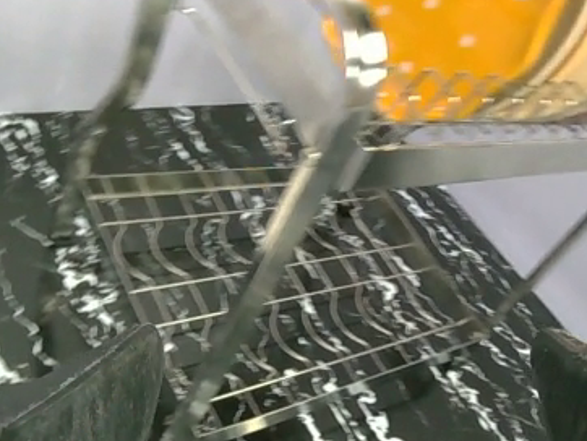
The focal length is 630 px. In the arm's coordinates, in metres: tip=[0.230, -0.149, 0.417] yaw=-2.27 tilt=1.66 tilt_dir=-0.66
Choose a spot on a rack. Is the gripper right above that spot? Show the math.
Rack: pixel (279, 263)
Where the gripper would land: below the image
Offset right in the image: about 0.020 m
Offset up in the image: about 0.155 m
Image right, in the arm's axes = (cos(yaw), sin(yaw)) = (cos(-2.27), sin(-2.27)) = (-0.644, -0.765)
Image up, in the arm's axes = (-sin(yaw), cos(yaw)) = (0.765, -0.644)
Move = offset right * image right + offset up * image up = 0.020 * (-0.644, -0.765) + 0.155 * (0.765, -0.644) = (0.106, -0.115) m
New position = tip + move = (0.230, -0.149) + (0.106, -0.115) = (0.336, -0.264) m
Distance to move = sqrt(0.106^2 + (-0.115)^2) = 0.156 m
Lined up (within 0.02 m)? 0.156 >= 0.02, so no
